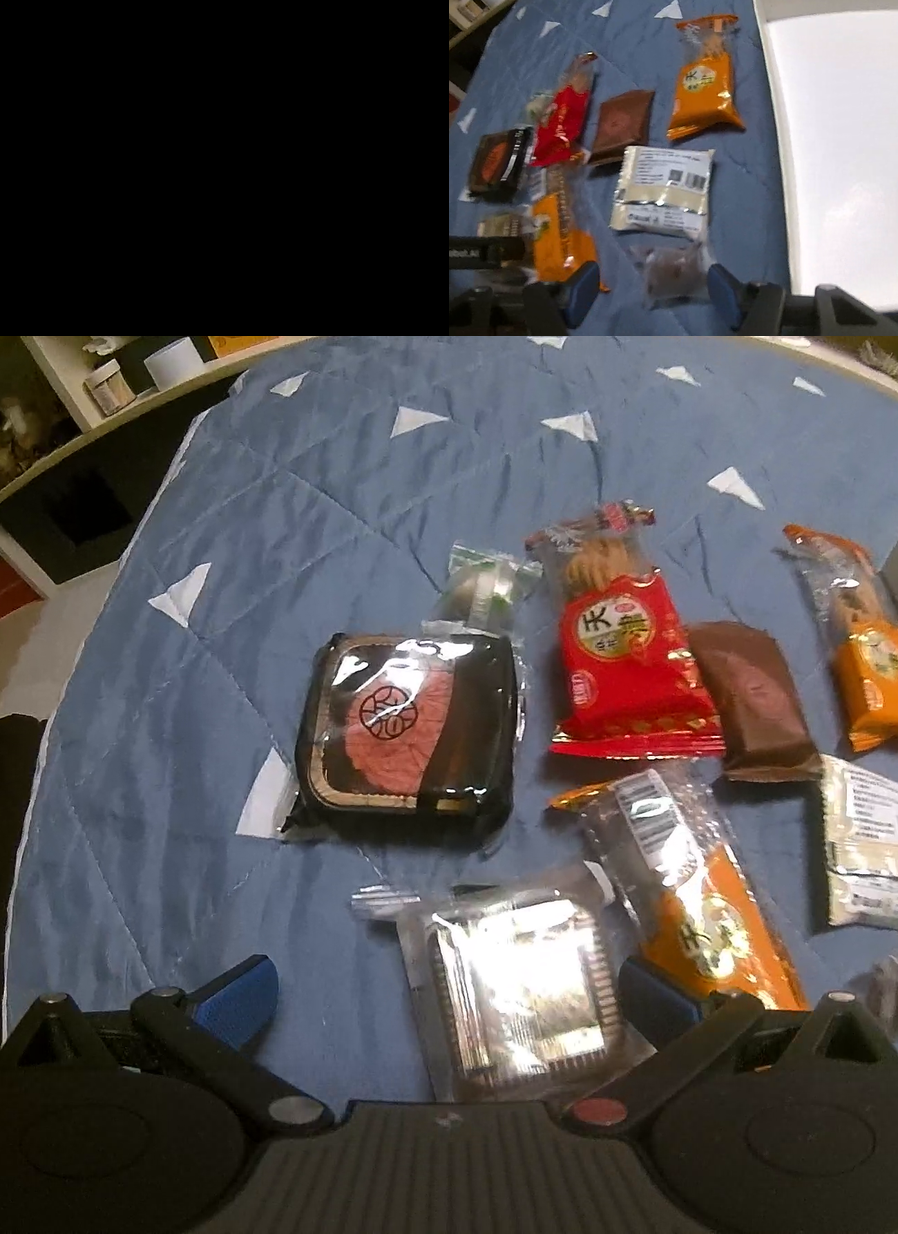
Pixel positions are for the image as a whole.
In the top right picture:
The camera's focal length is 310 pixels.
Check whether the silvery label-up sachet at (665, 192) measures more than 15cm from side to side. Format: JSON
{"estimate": false}
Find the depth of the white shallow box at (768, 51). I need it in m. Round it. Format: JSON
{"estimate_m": 0.20}
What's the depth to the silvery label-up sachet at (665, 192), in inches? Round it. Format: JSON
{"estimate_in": 9}
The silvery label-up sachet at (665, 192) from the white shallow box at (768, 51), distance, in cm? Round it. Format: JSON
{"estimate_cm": 13}
